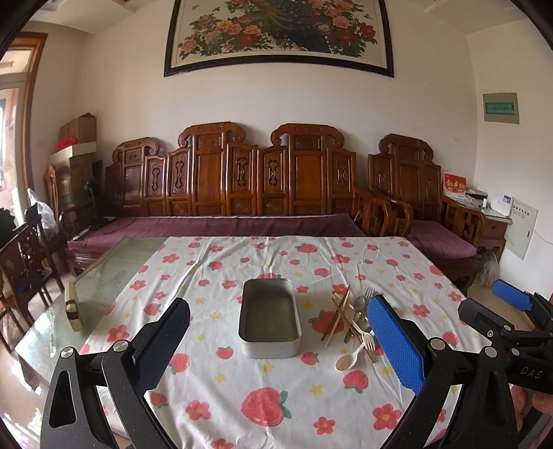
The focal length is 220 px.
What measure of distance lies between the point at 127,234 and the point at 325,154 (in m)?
1.444

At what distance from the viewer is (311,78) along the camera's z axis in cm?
135.3

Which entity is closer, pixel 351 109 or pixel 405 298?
pixel 405 298

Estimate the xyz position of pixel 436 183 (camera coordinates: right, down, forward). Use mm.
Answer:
(1313, -358, 1457)

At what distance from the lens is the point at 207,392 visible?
11.54 inches

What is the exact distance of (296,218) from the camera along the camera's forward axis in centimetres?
143.9

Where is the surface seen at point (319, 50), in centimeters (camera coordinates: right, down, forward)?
(31.4, -130.1, 125.0)

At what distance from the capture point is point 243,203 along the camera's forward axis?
1.540 meters

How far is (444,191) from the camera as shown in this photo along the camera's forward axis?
1.462 metres

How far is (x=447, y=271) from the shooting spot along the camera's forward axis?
38.44 inches

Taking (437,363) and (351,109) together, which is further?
(351,109)

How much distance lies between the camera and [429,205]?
1.473m

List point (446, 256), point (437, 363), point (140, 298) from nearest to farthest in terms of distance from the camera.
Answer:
point (437, 363)
point (140, 298)
point (446, 256)

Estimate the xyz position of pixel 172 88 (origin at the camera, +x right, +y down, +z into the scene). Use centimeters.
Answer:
(-82.0, -108.7, 137.5)

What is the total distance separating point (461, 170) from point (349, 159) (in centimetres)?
118.2

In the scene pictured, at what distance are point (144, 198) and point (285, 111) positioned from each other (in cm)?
127.5

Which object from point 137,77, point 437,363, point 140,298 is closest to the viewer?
point 437,363

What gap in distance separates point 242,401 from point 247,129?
5.148ft

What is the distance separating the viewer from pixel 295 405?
27.7cm

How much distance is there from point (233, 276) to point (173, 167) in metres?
1.244

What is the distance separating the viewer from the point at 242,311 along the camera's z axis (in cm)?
45.4

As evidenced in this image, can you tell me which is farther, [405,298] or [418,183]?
[418,183]

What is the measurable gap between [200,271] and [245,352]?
0.360 metres
